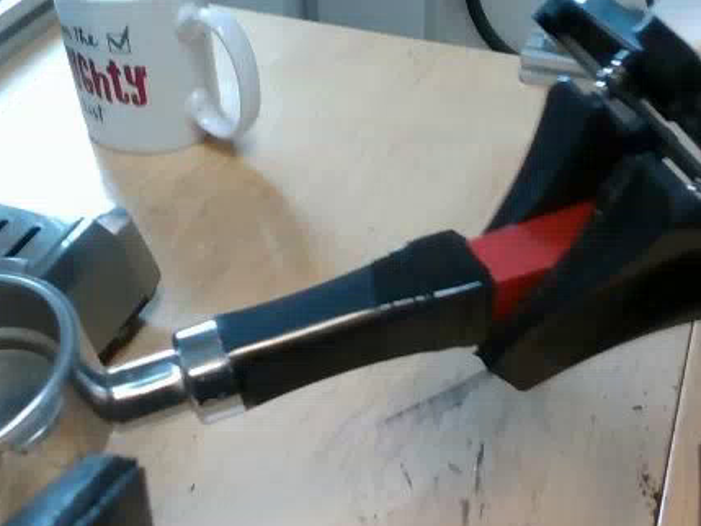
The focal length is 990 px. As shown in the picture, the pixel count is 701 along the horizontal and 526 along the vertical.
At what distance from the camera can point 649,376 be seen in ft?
1.418

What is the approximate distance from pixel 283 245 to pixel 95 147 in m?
0.148

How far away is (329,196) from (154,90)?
0.368 feet

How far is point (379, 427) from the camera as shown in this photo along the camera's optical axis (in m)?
0.415

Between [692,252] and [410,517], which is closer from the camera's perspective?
[692,252]

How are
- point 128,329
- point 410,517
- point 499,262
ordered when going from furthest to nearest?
point 128,329, point 410,517, point 499,262

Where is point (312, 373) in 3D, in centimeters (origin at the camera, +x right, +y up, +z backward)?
(-1.0, -2.8, -25.3)

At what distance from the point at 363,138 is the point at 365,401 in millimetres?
214

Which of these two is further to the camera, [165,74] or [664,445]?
[165,74]

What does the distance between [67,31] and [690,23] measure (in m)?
0.398

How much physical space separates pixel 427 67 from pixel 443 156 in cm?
10.7

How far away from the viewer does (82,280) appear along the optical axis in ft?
1.378

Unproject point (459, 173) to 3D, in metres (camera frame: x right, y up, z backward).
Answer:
(0.062, 0.051, -0.561)

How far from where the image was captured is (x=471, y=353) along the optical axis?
447 millimetres

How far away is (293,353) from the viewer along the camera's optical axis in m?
0.248

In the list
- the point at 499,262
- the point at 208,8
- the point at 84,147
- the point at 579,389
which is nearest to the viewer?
the point at 499,262

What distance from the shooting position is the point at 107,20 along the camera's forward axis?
20.78 inches

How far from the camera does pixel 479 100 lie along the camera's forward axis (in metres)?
0.623

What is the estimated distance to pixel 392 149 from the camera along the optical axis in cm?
58.3

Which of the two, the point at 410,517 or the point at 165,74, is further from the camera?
the point at 165,74

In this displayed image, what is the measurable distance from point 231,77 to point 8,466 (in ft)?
1.498

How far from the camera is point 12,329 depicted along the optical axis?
26.1 cm

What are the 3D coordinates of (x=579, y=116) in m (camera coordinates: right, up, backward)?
(0.061, 0.039, -0.263)
